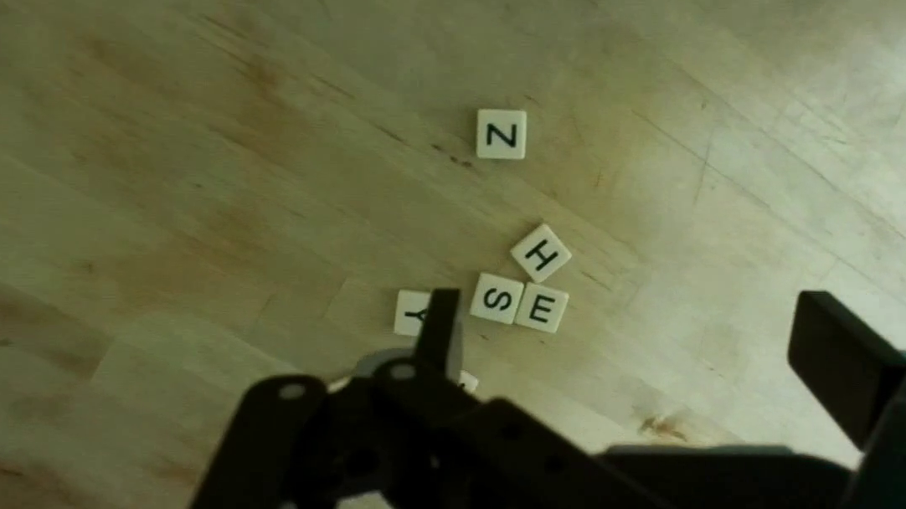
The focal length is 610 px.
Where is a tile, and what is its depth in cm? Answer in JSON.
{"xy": [539, 253], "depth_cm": 25.1}
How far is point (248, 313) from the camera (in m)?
0.248
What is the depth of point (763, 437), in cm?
29.1
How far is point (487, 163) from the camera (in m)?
0.244
